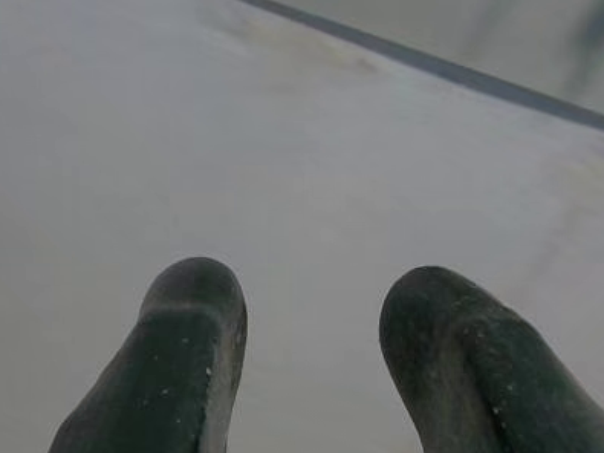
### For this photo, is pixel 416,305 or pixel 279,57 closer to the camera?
Pixel 416,305.

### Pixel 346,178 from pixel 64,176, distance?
0.211 m.

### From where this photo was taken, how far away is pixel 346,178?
0.448 m.

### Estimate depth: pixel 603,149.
0.425 m.

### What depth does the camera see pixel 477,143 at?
0.428 m.

